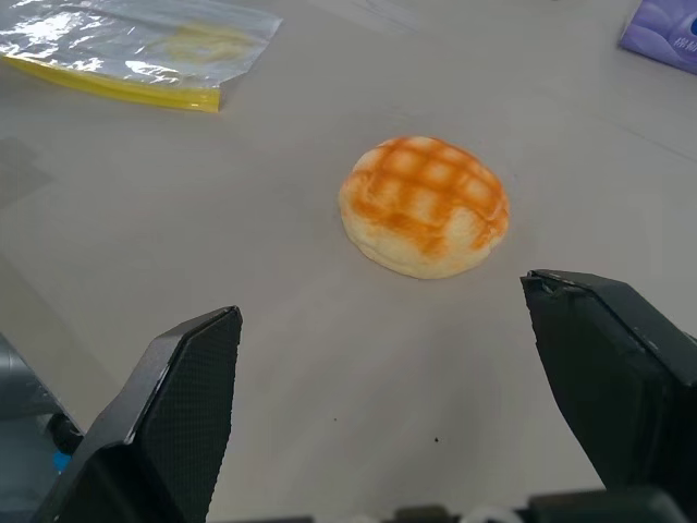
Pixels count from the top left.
**The spot at pixel (x=84, y=396) — depth? Use a full sentence.**
In camera coordinates, the spot at pixel (x=84, y=396) has a depth of 7.0 inches.

**What is the depth value of the spot at pixel (x=479, y=157)? Use a full sentence.**
The depth of the spot at pixel (x=479, y=157) is 11.1 inches.

**Judge whether the spot at pixel (x=411, y=20) lies more than 7.9 inches away from the camera.**
yes

**What is the depth value of the spot at pixel (x=246, y=288)? Use a full sentence.**
The scene depth at the spot at pixel (x=246, y=288) is 8.4 inches.

**Check whether the spot at pixel (x=23, y=300) lies at a greater depth than the spot at pixel (x=636, y=384).**
yes

**Would you say the spot at pixel (x=438, y=124) sits under 30 inches away from the camera?**
yes

